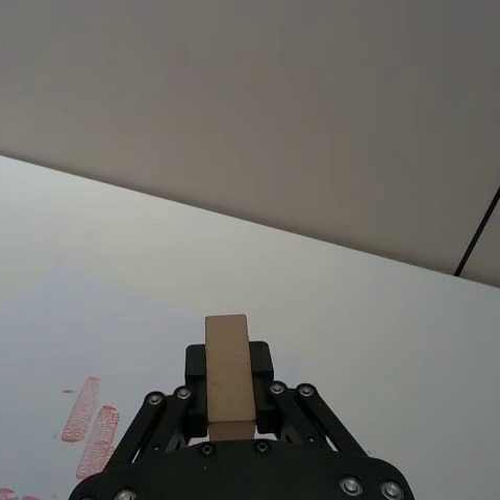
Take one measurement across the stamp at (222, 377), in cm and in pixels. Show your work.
Actual size ≈ 1.7 cm
Edges: (206, 378), (251, 376)
Size in the image = sqrt((251 - 206)^2 + (378 - 376)^2) = 45 px
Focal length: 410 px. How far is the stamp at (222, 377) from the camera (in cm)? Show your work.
Distance = focal length * actual size / size in the image = 410 * 1.7 / 45 = 15.5 cm
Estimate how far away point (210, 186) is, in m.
0.432
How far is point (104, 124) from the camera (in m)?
0.436
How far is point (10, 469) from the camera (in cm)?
20.8
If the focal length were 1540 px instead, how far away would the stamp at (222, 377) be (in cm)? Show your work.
Distance = focal length * actual size / size in the image = 1540 * 1.7 / 45 = 58.2 cm
